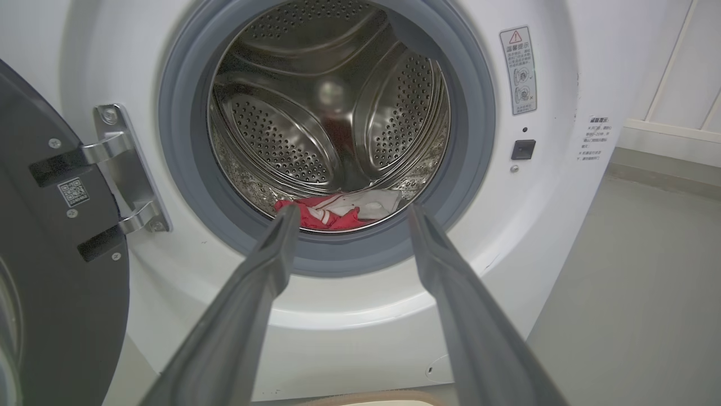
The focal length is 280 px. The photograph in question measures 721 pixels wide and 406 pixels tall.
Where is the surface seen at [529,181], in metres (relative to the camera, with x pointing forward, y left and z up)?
(0.318, -0.198, 0.017)

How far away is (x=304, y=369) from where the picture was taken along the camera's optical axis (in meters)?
0.45

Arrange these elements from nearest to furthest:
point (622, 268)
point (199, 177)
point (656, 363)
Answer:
point (199, 177) → point (656, 363) → point (622, 268)

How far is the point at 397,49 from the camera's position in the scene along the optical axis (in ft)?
1.97

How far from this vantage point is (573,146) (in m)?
0.28

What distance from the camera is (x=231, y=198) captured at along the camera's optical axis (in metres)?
0.37

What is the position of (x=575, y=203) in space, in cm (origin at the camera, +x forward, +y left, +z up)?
(31.8, -25.5, -0.9)

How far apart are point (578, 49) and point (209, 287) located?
47.8 centimetres

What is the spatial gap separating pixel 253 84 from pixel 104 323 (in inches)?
19.78

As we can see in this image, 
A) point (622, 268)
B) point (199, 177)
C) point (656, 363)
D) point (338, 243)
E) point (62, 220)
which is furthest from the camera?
point (622, 268)

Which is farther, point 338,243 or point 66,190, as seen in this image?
point 338,243

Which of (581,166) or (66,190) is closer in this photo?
(66,190)

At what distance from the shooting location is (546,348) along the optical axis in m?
0.59

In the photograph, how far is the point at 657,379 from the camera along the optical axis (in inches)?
20.14

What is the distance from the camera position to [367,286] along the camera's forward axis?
38.8 centimetres

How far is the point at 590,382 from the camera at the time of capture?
523mm

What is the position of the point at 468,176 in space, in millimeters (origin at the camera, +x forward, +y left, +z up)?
(311, -124, 21)

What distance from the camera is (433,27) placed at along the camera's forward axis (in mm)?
234

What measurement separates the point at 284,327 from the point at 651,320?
2.804ft

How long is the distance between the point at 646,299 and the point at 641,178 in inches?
32.63

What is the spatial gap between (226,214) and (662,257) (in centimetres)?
119.4

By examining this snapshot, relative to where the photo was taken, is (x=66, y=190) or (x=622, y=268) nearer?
(x=66, y=190)

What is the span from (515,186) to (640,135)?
1624 millimetres
